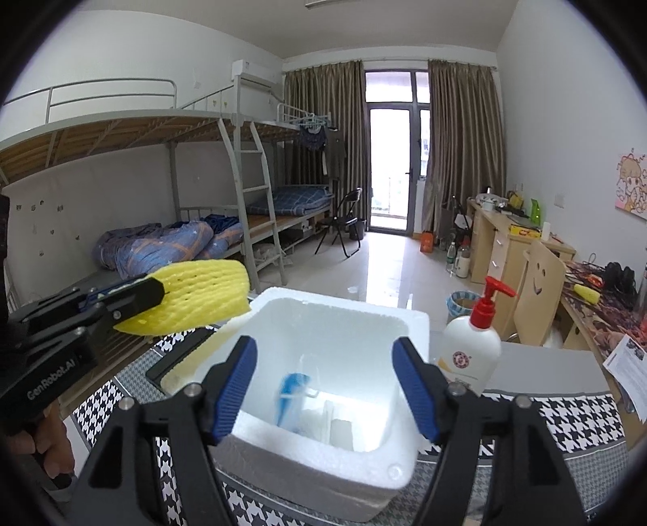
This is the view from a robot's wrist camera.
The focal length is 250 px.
Q: Could you work out the distance between point (269,482) and point (135,218)?
(A) 138cm
(B) 247cm
A: B
Q: Who is nearer to the camera, point (168,103) or point (269,482)?
(A) point (269,482)
(B) point (168,103)
A: A
Q: Distance of point (400,354) from the lens?
(A) 11cm
(B) 7cm
(C) 15cm
A: A
